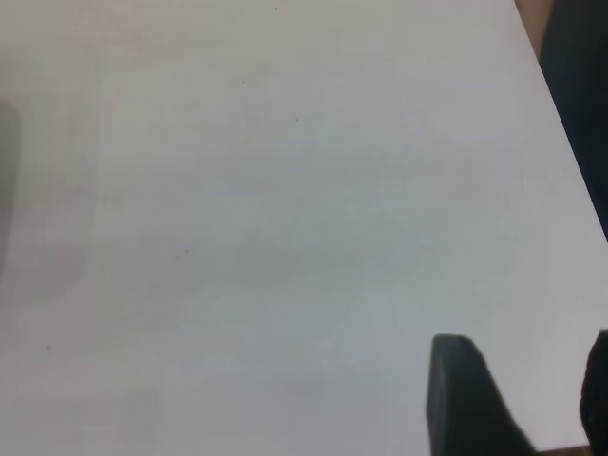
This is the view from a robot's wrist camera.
What is the distance between the surface at [359, 181] and the surface at [53, 24], measured point to point in centimeters? Answer in a sentence.
The segment joining the surface at [359, 181] and the surface at [53, 24] has a length of 33.3 cm.
If I'm looking through this camera, how far away is the surface at [522, 137] in centimeters? Answer in a sentence.
The distance from the camera to the surface at [522, 137] is 51.3 cm.
Determine whether the surface at [443, 152] is positioned farther from the camera than the surface at [521, 379].
Yes
camera to the surface at [143, 364] distance pls
Measure in centimeters. Answer in a sentence.
The picture puts the surface at [143, 364] at a depth of 41.5 cm.
